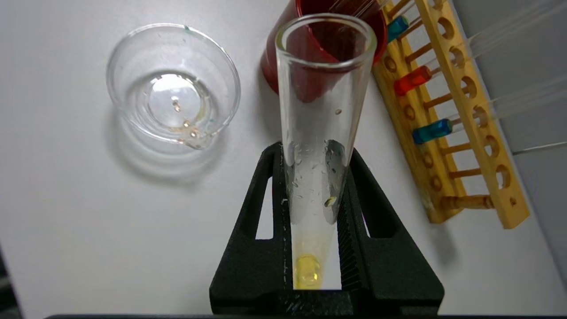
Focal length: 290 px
**Question:** How far does the container at (128, 57) lie from the point of view of this shot?
**Answer:** 22.7 centimetres

**Question:** From where this photo was taken, how far away is the point at (197, 40)?
**Answer:** 25.4 centimetres

**Question:** Depth estimate for the point at (271, 126), please.
**Answer:** 27.3 centimetres

**Question:** Looking at this photo, what's the depth of the point at (219, 191)?
**Answer:** 24.1 centimetres

**Question:** ok so the point at (58, 258) and the point at (235, 192), which one is further away from the camera in this shot
**Answer:** The point at (235, 192)

**Question:** does the point at (236, 110) exceed 32 centimetres in distance from the camera
**Answer:** No

**Question:** Along the viewing direction, how far away is the point at (72, 300)?
**Answer:** 18.7 centimetres

